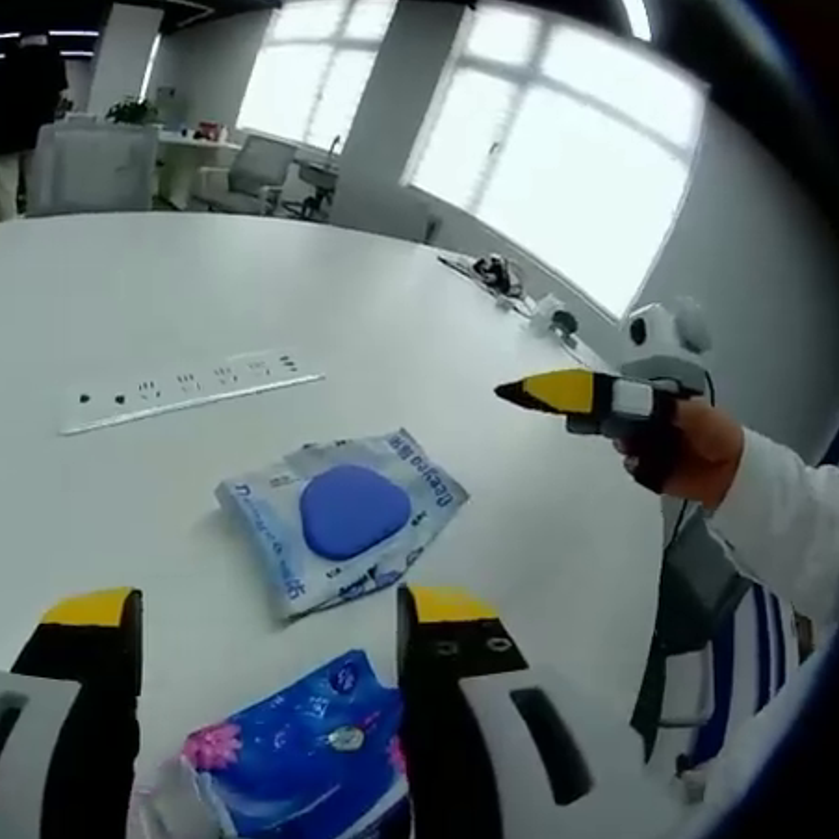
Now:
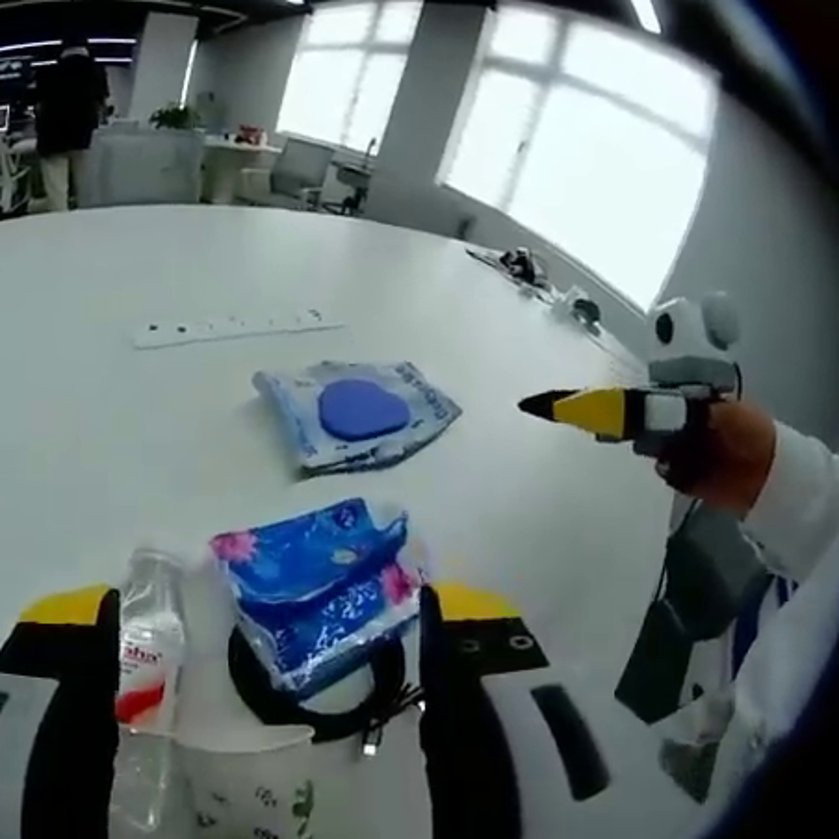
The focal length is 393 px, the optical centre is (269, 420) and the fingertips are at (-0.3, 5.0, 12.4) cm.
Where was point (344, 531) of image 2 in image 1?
[343, 697]
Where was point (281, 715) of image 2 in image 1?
out of view
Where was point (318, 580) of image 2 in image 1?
[318, 777]
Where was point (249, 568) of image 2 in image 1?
[235, 770]
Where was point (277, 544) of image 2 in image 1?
[263, 729]
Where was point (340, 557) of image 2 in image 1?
[343, 740]
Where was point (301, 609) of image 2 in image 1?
[301, 824]
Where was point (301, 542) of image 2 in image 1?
[292, 722]
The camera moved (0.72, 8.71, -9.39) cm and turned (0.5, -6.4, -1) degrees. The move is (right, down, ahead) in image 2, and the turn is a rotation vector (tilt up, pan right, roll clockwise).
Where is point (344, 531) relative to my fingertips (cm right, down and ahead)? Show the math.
In image 1: (343, 697)
Lens distortion: too large to triangulate
Depth ≈ 27.4 cm
Right of the camera ≈ 5.4 cm
Down from the camera ≈ 8.1 cm
From the fingertips = (right, down, depth) − fingertips = (5.4, 8.1, 27.4) − (-0.3, 5.0, 12.4) = (5.7, 3.1, 15.0) cm
Would the fingertips close on that exact spot? no
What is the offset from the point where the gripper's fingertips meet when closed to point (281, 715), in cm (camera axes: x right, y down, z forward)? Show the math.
In image 1: out of view, so can't triangulate
Depth ≈ 17.9 cm
Right of the camera ≈ 0.7 cm
Down from the camera ≈ 17.0 cm
From the fingertips = (right, down, depth) − fingertips = (0.7, 17.0, 17.9) − (-0.3, 5.0, 12.4) = (1.0, 12.0, 5.5) cm
Would the fingertips close on that exact spot? no
